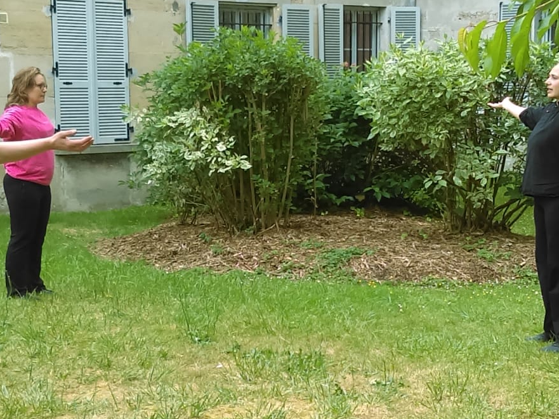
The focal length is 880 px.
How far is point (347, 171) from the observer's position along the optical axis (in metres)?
12.0

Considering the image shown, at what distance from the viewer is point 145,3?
14.7m

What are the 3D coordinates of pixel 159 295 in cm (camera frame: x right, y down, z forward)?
(-102, 73, 751)

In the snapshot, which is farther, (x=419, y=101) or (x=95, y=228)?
(x=95, y=228)

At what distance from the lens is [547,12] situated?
2.24 m

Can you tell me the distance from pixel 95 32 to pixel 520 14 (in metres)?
12.8

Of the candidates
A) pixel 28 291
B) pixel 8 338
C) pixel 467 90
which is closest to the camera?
pixel 8 338

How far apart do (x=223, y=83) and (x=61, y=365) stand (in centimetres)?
505

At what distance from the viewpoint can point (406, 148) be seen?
10992 millimetres

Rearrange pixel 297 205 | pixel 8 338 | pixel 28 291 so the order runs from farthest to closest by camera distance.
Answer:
pixel 297 205
pixel 28 291
pixel 8 338

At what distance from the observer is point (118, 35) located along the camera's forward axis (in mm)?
14416

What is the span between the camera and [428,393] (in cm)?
494

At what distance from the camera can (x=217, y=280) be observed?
834 centimetres

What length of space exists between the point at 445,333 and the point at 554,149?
1554mm

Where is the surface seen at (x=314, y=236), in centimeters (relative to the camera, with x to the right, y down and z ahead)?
(40, 31, 1013)

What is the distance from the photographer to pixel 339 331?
6.33 meters

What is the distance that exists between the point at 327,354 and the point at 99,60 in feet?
31.8

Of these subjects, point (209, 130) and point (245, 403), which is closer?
point (245, 403)

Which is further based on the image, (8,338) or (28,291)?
(28,291)

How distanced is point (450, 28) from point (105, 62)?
717 centimetres

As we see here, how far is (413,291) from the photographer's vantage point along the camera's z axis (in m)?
8.01

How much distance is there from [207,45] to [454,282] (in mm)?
3933

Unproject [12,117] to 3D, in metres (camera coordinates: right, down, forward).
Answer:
(-2.06, -0.71, 6.83)
